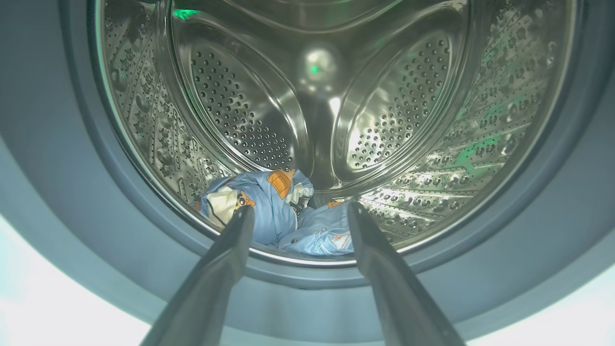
**Compute the depth difference, the surface at [188, 22] minus the surface at [168, 198]. Measure in mm.**
Just about 168 millimetres.

**Looking at this photo, what's the depth of the surface at [268, 313]? Measure in mm.**
Its depth is about 176 millimetres.

**Determine whether the surface at [129, 240] is positioned farther from the camera than the surface at [274, 110].**
No.

**Work out how far the surface at [268, 313] is from the surface at [168, 198]. Measure in mm.**
Around 123 millimetres, point to point.

**Say the depth of the surface at [544, 201]. Measure in mm.**
I'd estimate 143 millimetres.

**How far is it from the surface at [188, 22] over to the surface at [447, 134]? Measure in mm.**
Just about 476 millimetres.

